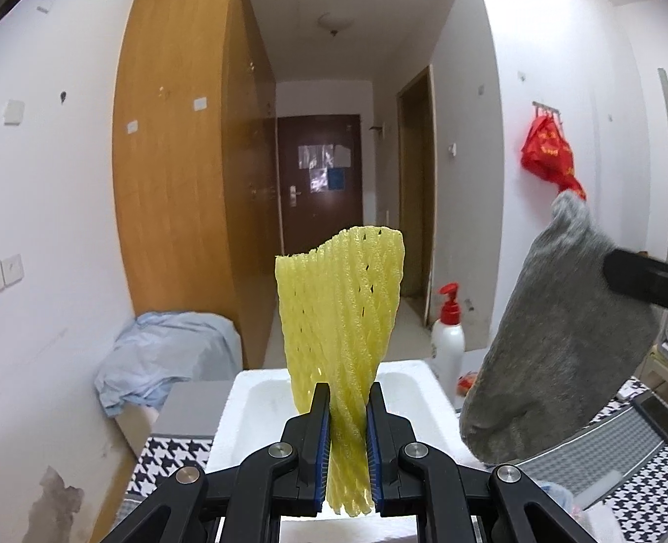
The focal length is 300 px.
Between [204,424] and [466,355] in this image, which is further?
[466,355]

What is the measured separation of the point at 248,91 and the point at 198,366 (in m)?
1.70

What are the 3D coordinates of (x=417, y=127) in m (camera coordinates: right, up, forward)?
(0.746, 1.349, 2.500)

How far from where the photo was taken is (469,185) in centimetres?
155.6

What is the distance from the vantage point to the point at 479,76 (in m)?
1.25

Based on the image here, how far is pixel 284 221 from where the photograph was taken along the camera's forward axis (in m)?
3.79

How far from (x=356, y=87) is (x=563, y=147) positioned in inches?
120.08

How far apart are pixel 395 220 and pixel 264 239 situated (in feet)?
4.41

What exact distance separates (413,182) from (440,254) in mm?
965

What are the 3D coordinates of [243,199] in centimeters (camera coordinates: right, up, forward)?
(-52.1, 42.5, 166.5)

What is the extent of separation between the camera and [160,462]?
0.31 metres

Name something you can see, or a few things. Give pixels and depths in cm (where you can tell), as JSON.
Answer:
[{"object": "white foam box", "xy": [256, 414], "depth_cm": 23.6}, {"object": "yellow foam net", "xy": [345, 305]}]

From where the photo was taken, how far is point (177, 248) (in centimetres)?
128.9

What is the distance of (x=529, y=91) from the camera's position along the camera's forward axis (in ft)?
3.61

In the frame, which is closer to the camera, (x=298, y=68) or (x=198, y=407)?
(x=198, y=407)

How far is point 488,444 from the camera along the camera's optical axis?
124mm

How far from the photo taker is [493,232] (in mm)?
1365

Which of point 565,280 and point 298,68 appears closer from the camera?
point 565,280
